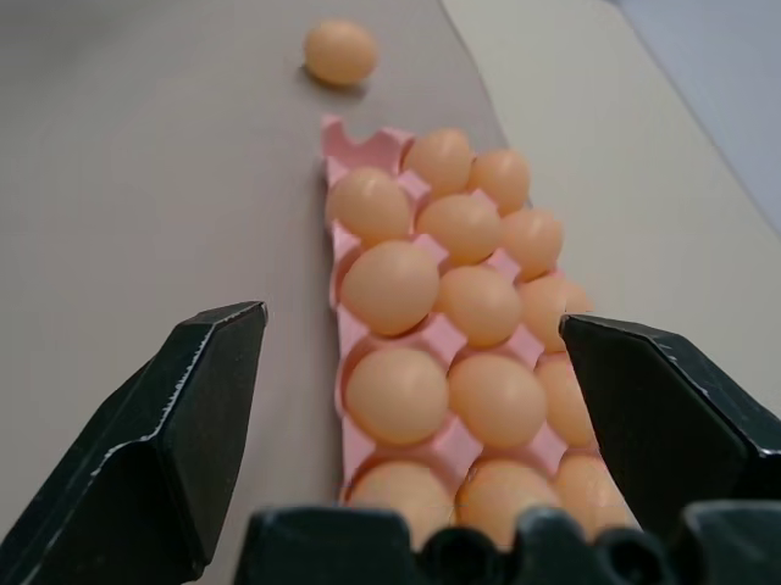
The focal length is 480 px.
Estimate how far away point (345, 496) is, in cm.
17.2
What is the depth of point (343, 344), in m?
0.20
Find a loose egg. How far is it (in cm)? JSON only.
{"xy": [341, 50], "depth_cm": 30.4}
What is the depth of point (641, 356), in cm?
7.4
